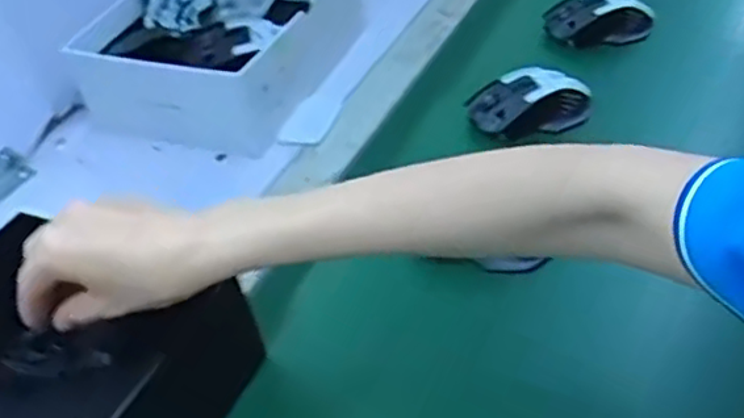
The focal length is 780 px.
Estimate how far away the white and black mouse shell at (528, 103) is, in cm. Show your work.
Edges: (467, 114), (590, 91)
Physical size ~ 10.9 cm
Apparent size = sqrt((590 - 467)**2 + (114 - 91)**2) = 125 px
Depth = focal length * physical size / apparent size = 780 * 10.9 / 125 = 68.0 cm
